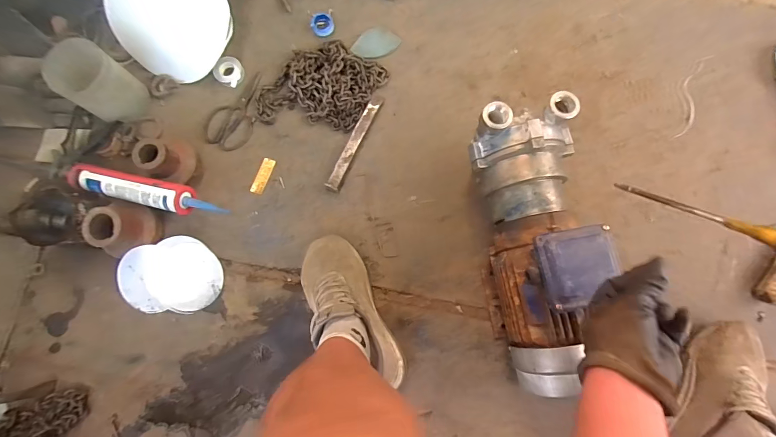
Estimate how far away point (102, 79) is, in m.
0.67
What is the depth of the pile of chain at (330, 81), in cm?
78.0
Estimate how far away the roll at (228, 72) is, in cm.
79.8
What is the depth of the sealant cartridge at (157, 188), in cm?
69.7
